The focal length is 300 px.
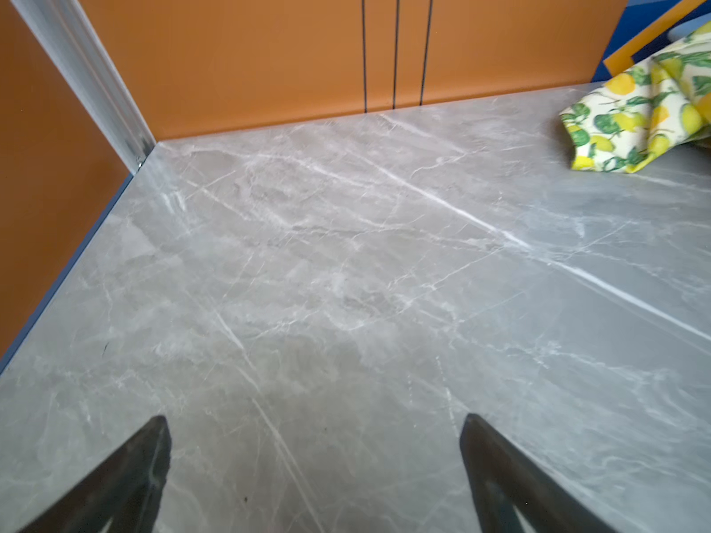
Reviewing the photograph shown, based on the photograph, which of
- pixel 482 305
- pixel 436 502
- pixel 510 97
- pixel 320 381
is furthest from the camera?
pixel 510 97

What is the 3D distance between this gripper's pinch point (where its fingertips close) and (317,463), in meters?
0.09

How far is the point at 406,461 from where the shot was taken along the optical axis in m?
0.16

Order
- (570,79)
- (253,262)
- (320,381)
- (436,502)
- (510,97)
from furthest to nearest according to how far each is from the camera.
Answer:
(570,79), (510,97), (253,262), (320,381), (436,502)

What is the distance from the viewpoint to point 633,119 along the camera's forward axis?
0.966 feet

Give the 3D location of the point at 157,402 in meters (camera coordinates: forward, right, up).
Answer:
(0.184, -0.132, -0.085)

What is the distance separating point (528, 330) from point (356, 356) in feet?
0.36

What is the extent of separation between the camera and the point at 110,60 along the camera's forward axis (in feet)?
1.13

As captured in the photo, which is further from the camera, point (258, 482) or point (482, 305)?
point (482, 305)

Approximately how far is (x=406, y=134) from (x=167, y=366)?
0.32 metres

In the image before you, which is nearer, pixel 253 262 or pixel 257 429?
pixel 257 429

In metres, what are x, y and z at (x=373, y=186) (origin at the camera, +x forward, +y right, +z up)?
(0.298, 0.015, 0.074)

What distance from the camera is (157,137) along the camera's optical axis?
42.4 centimetres

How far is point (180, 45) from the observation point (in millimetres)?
342

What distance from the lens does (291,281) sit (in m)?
0.24

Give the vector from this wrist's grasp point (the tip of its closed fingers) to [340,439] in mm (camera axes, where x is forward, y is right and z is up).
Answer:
(76, 3, -42)

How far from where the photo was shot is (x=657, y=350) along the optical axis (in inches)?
7.63

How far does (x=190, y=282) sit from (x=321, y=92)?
29.6cm

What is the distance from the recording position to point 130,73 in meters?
0.36

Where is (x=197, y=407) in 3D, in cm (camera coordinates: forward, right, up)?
(18.1, -10.2, -8.5)

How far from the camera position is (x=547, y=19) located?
361mm

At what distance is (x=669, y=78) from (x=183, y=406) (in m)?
0.45

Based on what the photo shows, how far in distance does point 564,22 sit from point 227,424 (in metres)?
0.50

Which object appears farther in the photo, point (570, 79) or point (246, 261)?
point (570, 79)

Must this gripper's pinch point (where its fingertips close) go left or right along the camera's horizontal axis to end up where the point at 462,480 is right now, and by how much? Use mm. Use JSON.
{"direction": "right", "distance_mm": 65}

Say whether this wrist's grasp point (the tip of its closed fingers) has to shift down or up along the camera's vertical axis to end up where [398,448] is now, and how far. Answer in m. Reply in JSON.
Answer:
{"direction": "down", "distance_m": 0.042}

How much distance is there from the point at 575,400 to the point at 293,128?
0.37m
